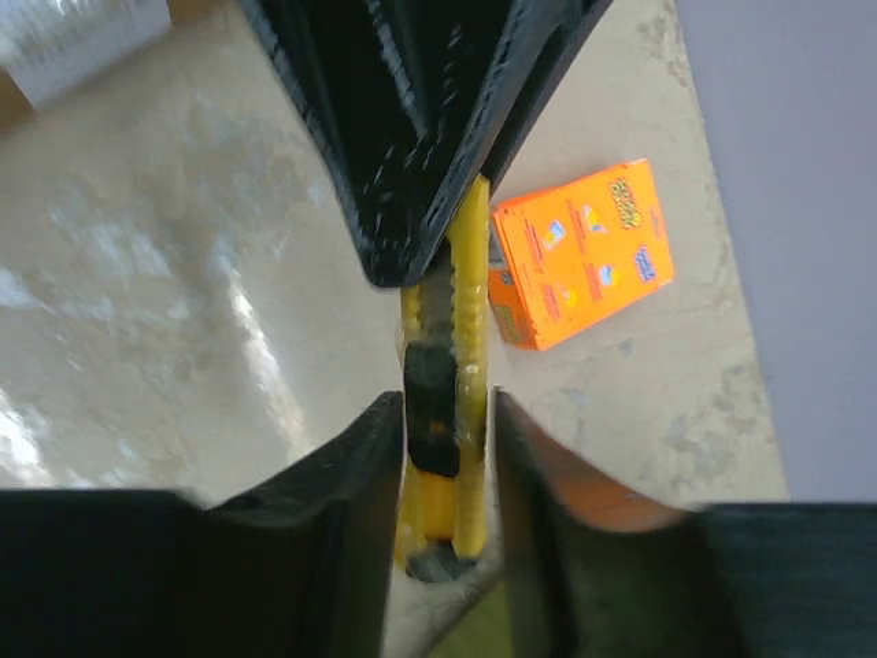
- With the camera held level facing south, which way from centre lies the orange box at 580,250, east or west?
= west
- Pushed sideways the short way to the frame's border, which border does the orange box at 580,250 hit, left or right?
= right
